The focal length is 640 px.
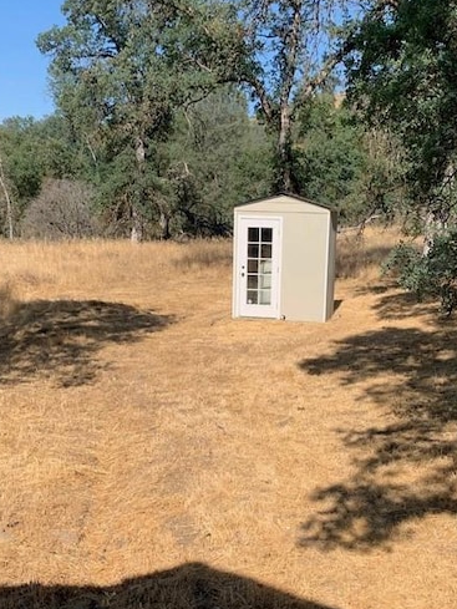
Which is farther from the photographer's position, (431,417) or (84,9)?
(84,9)

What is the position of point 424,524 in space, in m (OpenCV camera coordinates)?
(1.34, 1.51, 4.19)

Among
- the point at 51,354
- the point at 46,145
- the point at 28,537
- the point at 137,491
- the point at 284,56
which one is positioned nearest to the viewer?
the point at 28,537

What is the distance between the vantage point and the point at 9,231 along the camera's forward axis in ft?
147

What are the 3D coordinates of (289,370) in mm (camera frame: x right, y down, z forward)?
(837, 908, 8615)

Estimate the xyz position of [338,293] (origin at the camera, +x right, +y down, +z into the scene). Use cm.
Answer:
(271, -26, 1561)

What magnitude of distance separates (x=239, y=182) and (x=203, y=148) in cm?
590

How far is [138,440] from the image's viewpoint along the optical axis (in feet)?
19.7

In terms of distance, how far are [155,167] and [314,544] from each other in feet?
83.3

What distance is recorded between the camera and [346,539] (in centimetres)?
409

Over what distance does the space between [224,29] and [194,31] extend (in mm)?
2094

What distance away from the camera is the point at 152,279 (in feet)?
61.3

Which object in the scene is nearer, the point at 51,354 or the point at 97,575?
the point at 97,575

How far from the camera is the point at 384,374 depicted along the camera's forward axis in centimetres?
819

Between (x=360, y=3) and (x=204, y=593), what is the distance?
49.4ft

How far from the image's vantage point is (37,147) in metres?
45.8

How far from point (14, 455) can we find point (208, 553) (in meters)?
2.25

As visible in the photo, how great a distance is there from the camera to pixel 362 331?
11205mm

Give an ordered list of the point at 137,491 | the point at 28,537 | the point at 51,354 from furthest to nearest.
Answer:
the point at 51,354
the point at 137,491
the point at 28,537

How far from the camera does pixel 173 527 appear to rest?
170 inches

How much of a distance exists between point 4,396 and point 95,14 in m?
23.2

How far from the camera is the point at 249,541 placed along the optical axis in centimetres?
413

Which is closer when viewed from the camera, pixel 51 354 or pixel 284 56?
pixel 51 354
